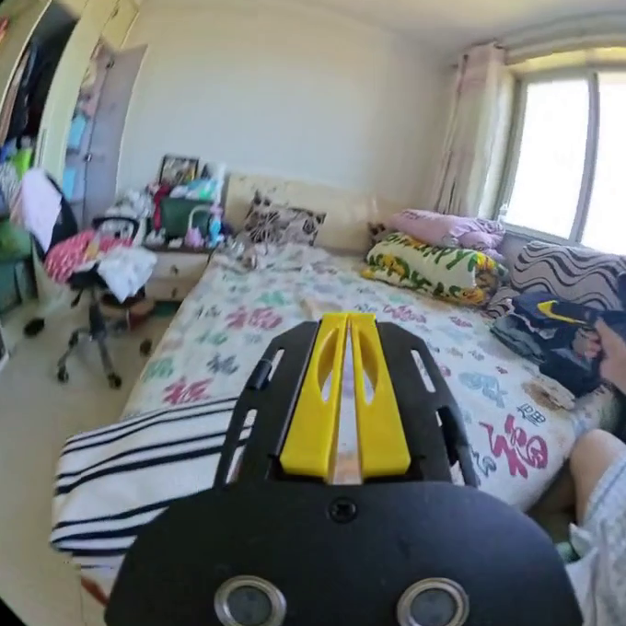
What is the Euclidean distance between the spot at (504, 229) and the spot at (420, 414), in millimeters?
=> approx. 1940 millimetres
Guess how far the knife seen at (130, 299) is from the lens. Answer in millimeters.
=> not in view
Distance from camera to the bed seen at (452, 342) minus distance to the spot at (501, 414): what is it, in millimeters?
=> approx. 370 millimetres
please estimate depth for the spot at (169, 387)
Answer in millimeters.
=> approx. 531 millimetres
